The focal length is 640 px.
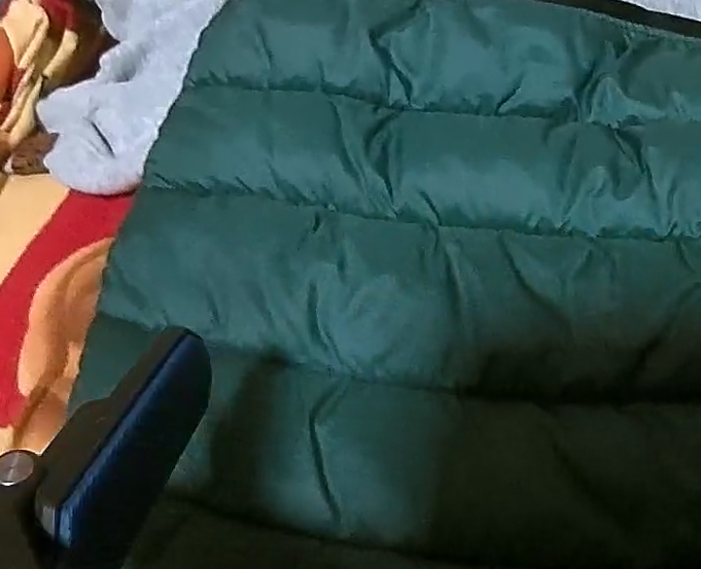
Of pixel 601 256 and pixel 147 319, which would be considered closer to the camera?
pixel 601 256

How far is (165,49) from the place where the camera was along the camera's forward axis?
424 mm

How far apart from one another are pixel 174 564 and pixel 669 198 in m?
0.146

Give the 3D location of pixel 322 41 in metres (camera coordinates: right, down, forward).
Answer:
(-0.010, -0.075, 0.189)

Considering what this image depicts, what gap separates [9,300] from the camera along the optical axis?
0.975ft

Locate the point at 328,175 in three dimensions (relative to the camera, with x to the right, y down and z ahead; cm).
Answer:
(-0.6, -2.9, 17.2)

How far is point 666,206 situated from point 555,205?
2.9cm

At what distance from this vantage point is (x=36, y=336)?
0.277 metres

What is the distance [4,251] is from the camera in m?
0.331

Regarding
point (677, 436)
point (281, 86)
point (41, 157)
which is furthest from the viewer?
point (41, 157)

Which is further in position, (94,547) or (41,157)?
(41,157)

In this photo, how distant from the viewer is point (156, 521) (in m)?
0.133

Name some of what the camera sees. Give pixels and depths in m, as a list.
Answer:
- dark green quilted puffer jacket (642,214): 0.146 m

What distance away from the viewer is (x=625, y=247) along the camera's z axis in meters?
0.143

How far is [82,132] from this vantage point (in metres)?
0.370

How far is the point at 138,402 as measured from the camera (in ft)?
0.330

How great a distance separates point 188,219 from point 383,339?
0.223 ft

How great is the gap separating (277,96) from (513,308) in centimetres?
9.7
